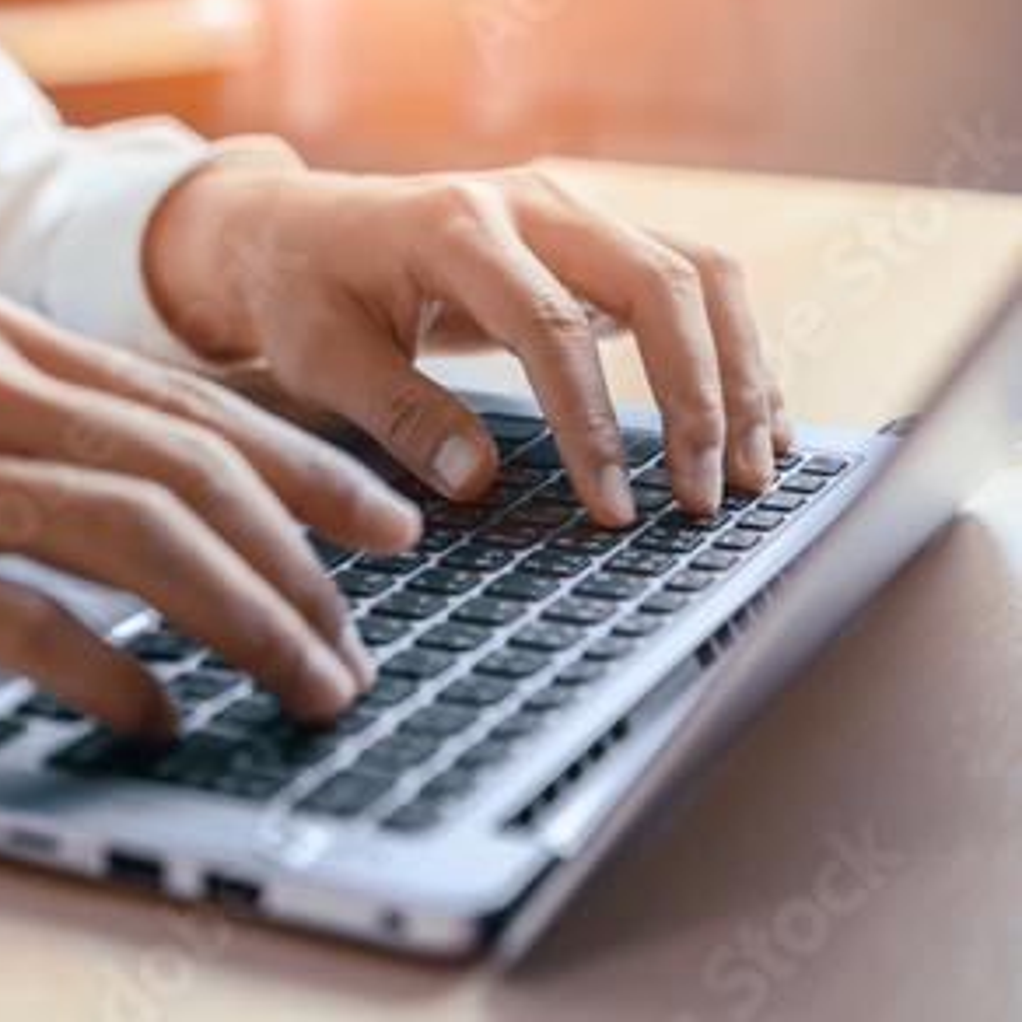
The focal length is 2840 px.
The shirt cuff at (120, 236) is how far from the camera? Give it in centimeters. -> Its depth is about 91 cm.
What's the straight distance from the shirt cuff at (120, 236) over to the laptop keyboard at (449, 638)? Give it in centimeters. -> 35 cm
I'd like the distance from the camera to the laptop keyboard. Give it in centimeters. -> Roughly 59 cm from the viewpoint.
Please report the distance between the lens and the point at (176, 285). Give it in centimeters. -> It's about 89 cm away.
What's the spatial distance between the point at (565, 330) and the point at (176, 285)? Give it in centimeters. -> Roughly 21 cm.
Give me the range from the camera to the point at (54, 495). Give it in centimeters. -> 57 cm.
